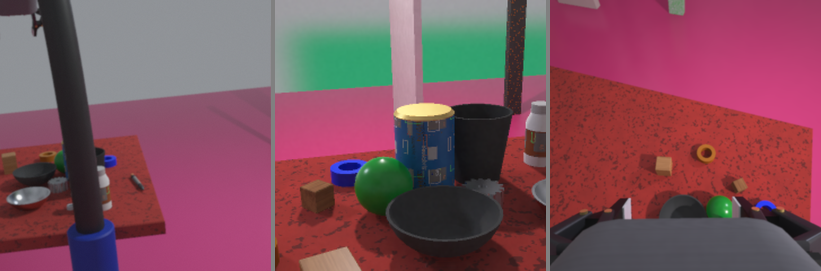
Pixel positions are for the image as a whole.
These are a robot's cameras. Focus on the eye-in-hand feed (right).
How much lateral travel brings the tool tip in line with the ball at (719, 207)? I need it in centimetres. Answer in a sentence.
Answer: Centering the tool tip on the ball at (719, 207) calls for a sideways translation of 8.8 centimetres to the right.
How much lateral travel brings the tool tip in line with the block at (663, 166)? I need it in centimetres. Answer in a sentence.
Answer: Centering the tool tip on the block at (663, 166) calls for a sideways translation of 4.3 centimetres to the left.
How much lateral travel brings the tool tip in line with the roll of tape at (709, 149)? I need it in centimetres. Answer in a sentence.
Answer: Centering the tool tip on the roll of tape at (709, 149) calls for a sideways translation of 8.5 centimetres to the right.
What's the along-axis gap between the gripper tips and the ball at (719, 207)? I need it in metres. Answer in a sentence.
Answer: For the fingertips to be even with the ball at (719, 207), the arm must advance 0.288 metres.
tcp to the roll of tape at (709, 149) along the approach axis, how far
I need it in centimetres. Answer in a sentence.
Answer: Projected onto the approach axis, the distance from the fingertips to the roll of tape at (709, 149) comes to 41.6 centimetres.
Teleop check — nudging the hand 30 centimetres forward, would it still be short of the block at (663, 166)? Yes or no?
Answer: Yes
